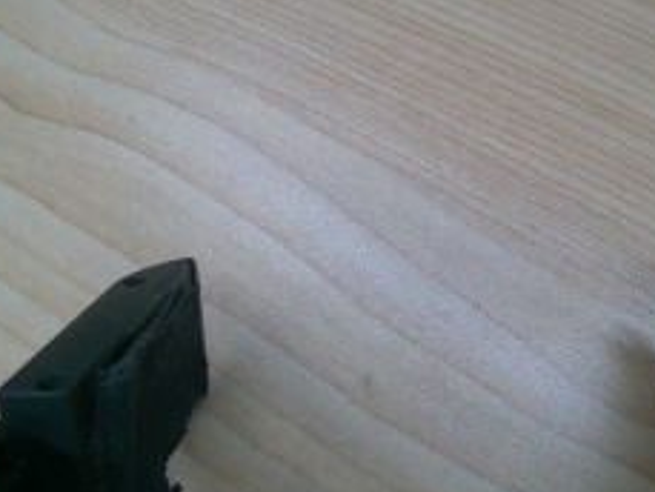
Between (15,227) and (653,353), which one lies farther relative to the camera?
(15,227)

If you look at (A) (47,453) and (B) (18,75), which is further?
(B) (18,75)

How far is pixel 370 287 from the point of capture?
4.40 inches

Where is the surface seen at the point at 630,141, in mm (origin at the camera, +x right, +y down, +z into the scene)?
(63, -22, 124)

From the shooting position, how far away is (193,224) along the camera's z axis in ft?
0.396

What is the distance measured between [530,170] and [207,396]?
0.074 m

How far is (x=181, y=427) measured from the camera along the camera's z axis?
0.082 metres

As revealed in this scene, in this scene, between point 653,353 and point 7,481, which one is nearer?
point 7,481

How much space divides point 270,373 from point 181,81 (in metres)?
0.070

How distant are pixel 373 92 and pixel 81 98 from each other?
0.206 ft

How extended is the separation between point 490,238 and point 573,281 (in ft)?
0.056

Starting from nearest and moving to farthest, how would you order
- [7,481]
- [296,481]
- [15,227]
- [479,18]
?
[7,481]
[296,481]
[15,227]
[479,18]

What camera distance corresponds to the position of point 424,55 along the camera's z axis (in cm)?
13.9

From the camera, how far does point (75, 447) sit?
6.1cm

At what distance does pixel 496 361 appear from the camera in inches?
4.06

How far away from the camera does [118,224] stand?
12.2 cm

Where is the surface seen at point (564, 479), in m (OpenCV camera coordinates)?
(0.037, 0.036, 0.093)

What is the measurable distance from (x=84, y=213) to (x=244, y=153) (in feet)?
0.107

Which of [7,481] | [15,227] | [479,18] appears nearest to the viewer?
[7,481]

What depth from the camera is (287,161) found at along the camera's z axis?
12.6 cm

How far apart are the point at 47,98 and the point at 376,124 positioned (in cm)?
7.1

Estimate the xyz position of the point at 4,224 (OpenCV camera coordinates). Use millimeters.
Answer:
(-61, -4, 124)

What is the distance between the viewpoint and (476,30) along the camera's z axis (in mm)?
142
